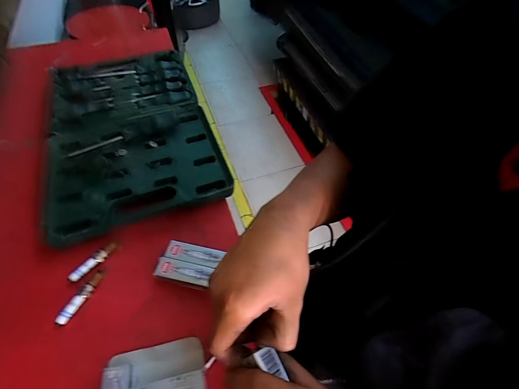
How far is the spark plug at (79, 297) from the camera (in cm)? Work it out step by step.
Endpoints: (104, 270), (57, 325)
True size ≈ 8.8 cm
Apparent size = sqrt((104 - 57)^2 + (325 - 270)^2) = 72 px
Focal length ≈ 290 px
Distance = focal length * true size / apparent size = 290 * 8.8 / 72 = 35.4 cm
